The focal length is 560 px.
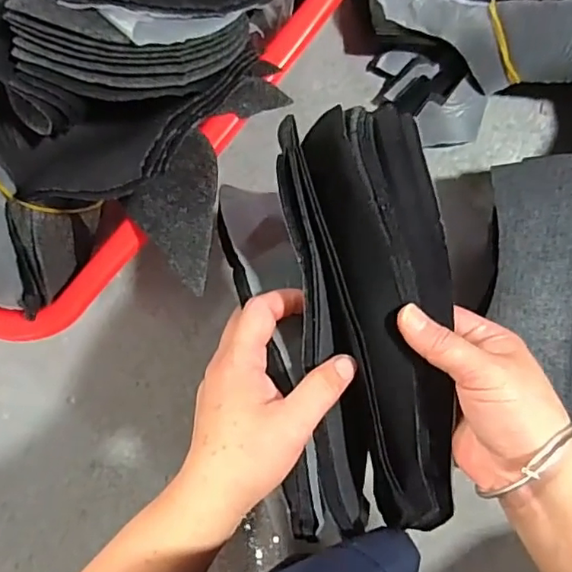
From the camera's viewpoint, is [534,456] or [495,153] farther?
[495,153]

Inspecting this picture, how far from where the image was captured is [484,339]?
316 mm

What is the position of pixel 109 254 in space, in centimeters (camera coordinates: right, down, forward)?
(-12.3, -2.2, 39.1)

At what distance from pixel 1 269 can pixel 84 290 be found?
5.9cm

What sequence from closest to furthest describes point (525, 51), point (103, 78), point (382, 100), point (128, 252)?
point (103, 78), point (128, 252), point (525, 51), point (382, 100)

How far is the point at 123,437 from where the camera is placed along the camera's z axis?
52.3cm

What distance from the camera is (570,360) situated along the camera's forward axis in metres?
0.461

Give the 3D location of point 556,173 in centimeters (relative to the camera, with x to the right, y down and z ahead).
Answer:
(22.6, -9.4, 46.7)

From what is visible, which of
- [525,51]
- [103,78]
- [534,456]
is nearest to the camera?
[534,456]

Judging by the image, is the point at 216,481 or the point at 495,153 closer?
the point at 216,481

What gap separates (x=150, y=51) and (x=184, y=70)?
0.022 m

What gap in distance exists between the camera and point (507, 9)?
1.476ft

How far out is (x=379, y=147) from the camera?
303mm

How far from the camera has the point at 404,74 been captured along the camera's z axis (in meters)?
0.513

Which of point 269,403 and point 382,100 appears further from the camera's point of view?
point 382,100

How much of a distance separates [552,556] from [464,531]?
27.5 cm

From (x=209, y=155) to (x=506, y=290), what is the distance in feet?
0.903

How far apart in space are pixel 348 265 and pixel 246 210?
0.098m

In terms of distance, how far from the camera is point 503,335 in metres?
0.321

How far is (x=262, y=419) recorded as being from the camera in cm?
28.4

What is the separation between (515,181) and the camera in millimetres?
471

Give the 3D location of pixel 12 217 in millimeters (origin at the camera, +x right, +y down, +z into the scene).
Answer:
(-172, -43, 351)
